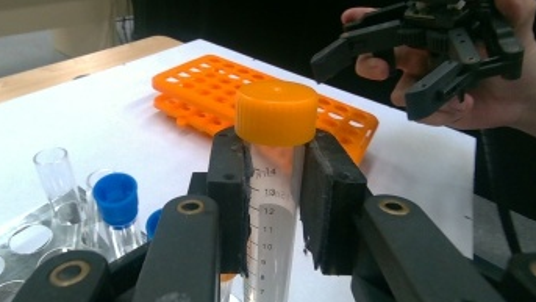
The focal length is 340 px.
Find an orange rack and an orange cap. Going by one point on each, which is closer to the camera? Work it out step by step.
Orange rack: pixel (197, 86), depth ≈ 38.9 cm
Orange cap: pixel (275, 104), depth ≈ 8.3 cm
Depths: 8.3 < 38.9
Closer to the camera: orange cap
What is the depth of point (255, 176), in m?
0.090
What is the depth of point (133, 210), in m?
0.133
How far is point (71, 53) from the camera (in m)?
2.005
